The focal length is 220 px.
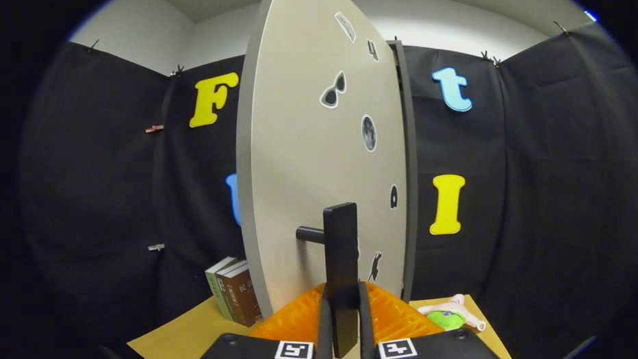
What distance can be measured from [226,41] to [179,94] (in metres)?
0.46

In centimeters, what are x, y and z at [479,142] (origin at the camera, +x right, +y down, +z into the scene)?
(63.1, -18.0, 71.7)

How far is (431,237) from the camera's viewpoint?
0.75m

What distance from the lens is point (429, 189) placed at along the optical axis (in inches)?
29.60

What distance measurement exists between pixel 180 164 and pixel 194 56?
0.80 m

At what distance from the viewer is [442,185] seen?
743 millimetres

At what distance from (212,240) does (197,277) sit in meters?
0.26

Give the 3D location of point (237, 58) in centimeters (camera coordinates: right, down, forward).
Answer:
(-38.1, -62.0, 82.6)

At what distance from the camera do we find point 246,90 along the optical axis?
0.361 feet

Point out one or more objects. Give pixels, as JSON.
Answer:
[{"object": "plush toy", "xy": [452, 316]}, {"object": "wall", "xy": [552, 171]}, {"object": "swung-open cabinet door", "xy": [305, 157]}]

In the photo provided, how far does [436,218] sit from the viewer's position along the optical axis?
0.75 m

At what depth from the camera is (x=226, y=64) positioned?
83.2cm

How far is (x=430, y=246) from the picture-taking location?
747 mm

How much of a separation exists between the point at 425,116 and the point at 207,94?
90.7 cm

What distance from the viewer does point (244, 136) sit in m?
0.11
